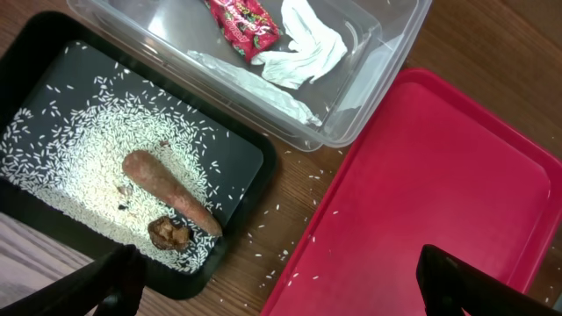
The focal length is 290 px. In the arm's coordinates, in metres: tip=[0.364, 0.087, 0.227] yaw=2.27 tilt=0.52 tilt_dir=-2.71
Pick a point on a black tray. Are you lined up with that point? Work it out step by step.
Black tray: pixel (51, 29)
Going straight down, the gripper lands at: (250, 196)
Gap right in the picture ≈ -0.206 m
Gap up in the picture ≈ 0.172 m
Picture right, in the arm's axes = (cos(yaw), sin(yaw)) = (cos(2.27), sin(2.27)) = (-0.644, 0.765)
Picture up, in the arm's axes = (-sin(yaw), cos(yaw)) = (-0.765, -0.644)
Move = gap right * picture right + gap up * picture up = -0.206 * (-0.644, 0.765) + 0.172 * (-0.765, -0.644) = (0.001, -0.268) m
Goal = tip + move = (0.364, 0.087) + (0.001, -0.268) = (0.365, -0.181) m
Length of the move = sqrt(0.001^2 + (-0.268)^2) = 0.268 m
Lined up (within 0.02 m)? 0.268 >= 0.02, so no
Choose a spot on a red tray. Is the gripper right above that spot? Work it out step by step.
Red tray: pixel (448, 183)
Going straight down, the gripper lands at: (250, 196)
Gap right in the picture ≈ 0.254 m
Gap up in the picture ≈ 0.014 m
Picture right, in the arm's axes = (cos(yaw), sin(yaw)) = (cos(2.27), sin(2.27)) = (-0.644, 0.765)
Picture up, in the arm's axes = (-sin(yaw), cos(yaw)) = (-0.765, -0.644)
Move = gap right * picture right + gap up * picture up = 0.254 * (-0.644, 0.765) + 0.014 * (-0.765, -0.644) = (-0.174, 0.185) m
Goal = tip + move = (0.364, 0.087) + (-0.174, 0.185) = (0.190, 0.272) m
Length of the move = sqrt((-0.174)^2 + 0.185^2) = 0.254 m
Lined up (within 0.02 m)? 0.254 >= 0.02, so no
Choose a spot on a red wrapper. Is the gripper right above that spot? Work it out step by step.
Red wrapper: pixel (244, 21)
Going straight down, the gripper lands at: (250, 196)
Gap right in the picture ≈ -0.010 m
Gap up in the picture ≈ 0.191 m
Picture right, in the arm's axes = (cos(yaw), sin(yaw)) = (cos(2.27), sin(2.27)) = (-0.644, 0.765)
Picture up, in the arm's axes = (-sin(yaw), cos(yaw)) = (-0.765, -0.644)
Move = gap right * picture right + gap up * picture up = -0.010 * (-0.644, 0.765) + 0.191 * (-0.765, -0.644) = (-0.140, -0.131) m
Goal = tip + move = (0.364, 0.087) + (-0.140, -0.131) = (0.224, -0.044) m
Length of the move = sqrt((-0.140)^2 + (-0.131)^2) = 0.192 m
Lined up (within 0.02 m)? 0.192 >= 0.02, so no
